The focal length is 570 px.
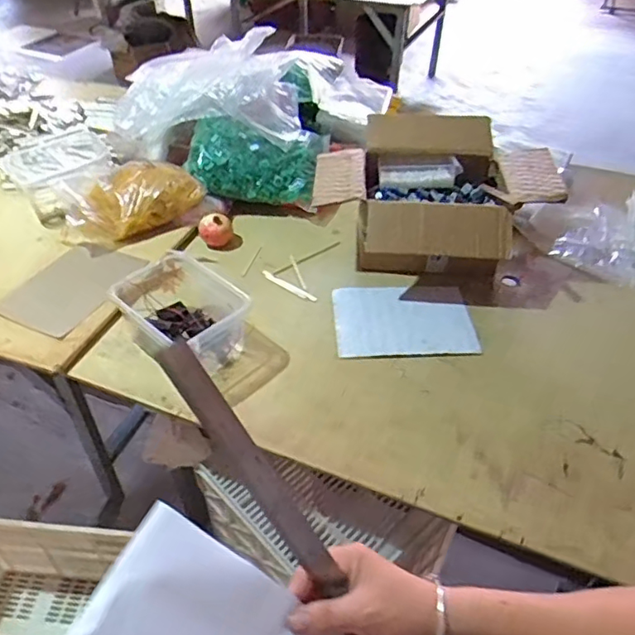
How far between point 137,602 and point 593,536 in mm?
717

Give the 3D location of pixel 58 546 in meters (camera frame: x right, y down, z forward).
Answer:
(-0.659, 0.583, 1.435)

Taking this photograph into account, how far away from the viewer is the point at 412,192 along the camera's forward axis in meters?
1.294

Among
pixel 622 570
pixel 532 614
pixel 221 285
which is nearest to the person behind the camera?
pixel 532 614

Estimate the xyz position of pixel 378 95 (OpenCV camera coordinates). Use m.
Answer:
(0.189, -0.684, 1.746)

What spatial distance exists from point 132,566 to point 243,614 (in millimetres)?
92

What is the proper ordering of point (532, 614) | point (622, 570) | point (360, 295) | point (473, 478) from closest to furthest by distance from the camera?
point (532, 614), point (622, 570), point (473, 478), point (360, 295)

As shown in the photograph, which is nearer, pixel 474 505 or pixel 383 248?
pixel 474 505

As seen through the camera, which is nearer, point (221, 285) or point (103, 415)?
point (221, 285)

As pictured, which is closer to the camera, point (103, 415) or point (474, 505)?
point (474, 505)

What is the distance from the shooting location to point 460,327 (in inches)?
46.36

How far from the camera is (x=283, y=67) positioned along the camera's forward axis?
1.618m

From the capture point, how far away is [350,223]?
1.444m

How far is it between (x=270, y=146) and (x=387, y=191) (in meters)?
0.381

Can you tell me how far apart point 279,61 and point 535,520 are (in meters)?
1.381

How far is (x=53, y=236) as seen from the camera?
4.669ft

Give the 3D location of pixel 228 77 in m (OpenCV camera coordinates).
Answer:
(-0.250, -0.672, 1.580)

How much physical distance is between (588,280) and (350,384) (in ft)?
2.100

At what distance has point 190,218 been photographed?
56.62 inches

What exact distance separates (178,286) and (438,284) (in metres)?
0.578

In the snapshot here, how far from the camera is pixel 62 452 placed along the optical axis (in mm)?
1906

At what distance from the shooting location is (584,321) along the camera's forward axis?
48.16 inches

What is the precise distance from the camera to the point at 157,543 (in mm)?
419
